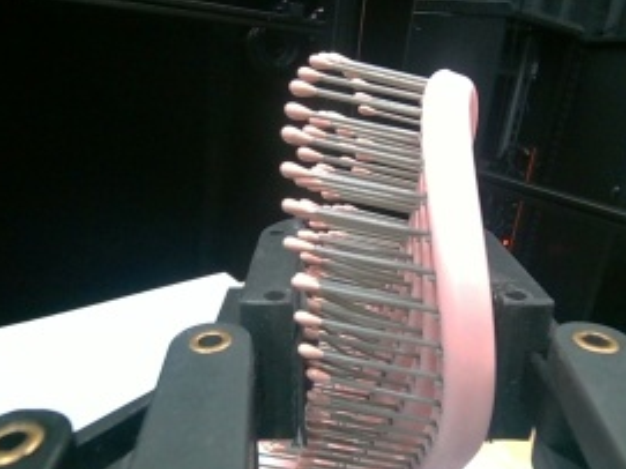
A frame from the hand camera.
Prompt: In the actual world, the point at x=594, y=12 is how far from the point at x=407, y=8?
Response: 0.80 metres

Prompt: distance from camera to the point at x=594, y=12?
Response: 1.76 metres

Prompt: Roughly how far is the point at x=95, y=190 from the point at x=615, y=169 in the actual scene?
Response: 1.48 metres

